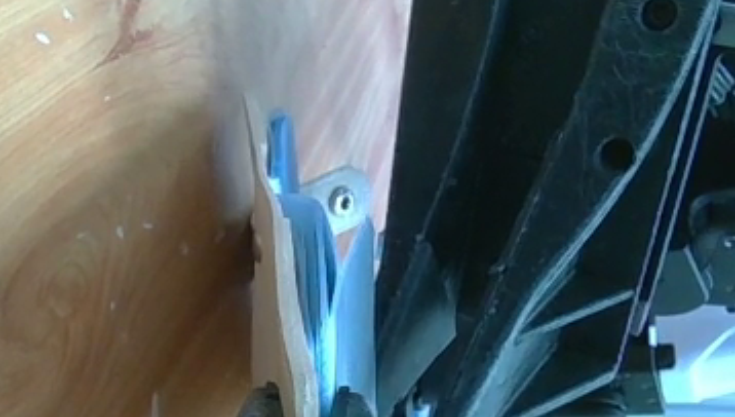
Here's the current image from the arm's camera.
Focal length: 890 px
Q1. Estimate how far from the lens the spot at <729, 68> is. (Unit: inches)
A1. 10.9

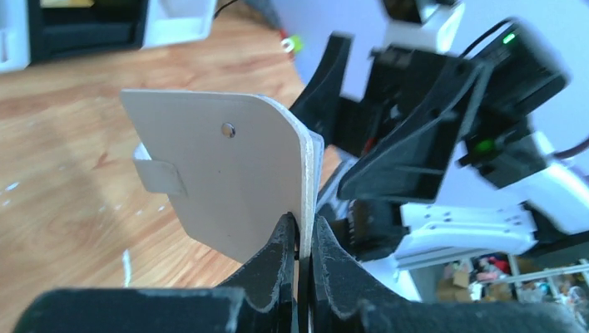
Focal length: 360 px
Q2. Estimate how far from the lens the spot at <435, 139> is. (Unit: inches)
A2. 9.5

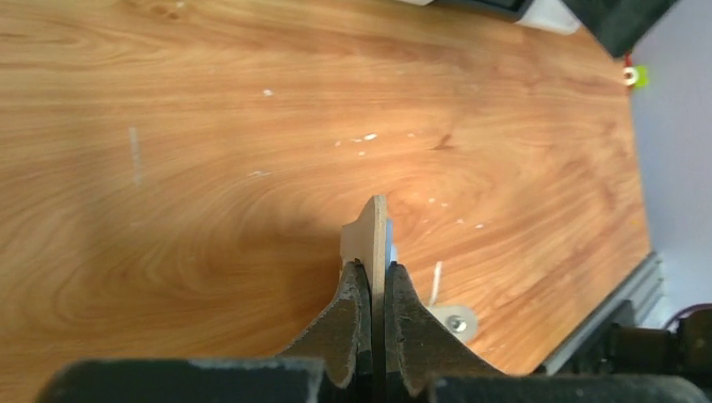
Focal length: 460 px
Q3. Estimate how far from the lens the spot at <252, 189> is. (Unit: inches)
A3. 8.5

